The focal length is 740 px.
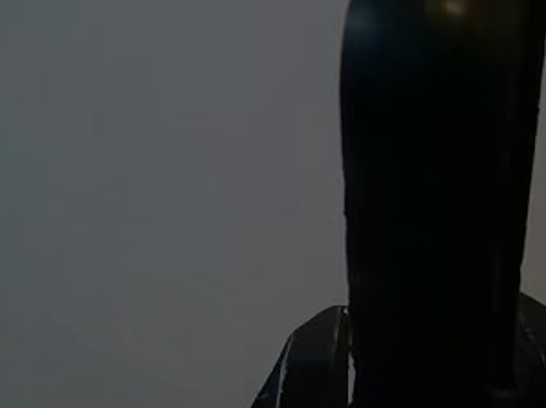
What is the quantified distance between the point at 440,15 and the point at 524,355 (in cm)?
4.2

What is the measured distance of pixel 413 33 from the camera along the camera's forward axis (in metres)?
0.062

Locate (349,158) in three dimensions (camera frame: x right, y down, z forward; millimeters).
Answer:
(7, -4, 68)

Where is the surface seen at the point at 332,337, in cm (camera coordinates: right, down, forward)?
(0.7, 1.6, 9.0)

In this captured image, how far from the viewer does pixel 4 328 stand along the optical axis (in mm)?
609

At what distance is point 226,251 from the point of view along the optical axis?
19.80 inches

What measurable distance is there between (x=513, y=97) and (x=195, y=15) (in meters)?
0.401

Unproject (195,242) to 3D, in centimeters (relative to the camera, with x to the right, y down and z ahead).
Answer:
(-5.1, 2.5, 50.9)

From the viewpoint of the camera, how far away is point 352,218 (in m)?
0.070

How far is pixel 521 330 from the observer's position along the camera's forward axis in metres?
0.085

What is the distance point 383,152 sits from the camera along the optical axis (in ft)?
0.214

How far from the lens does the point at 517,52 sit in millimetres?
61

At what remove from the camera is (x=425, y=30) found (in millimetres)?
62

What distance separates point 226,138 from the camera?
0.468 metres
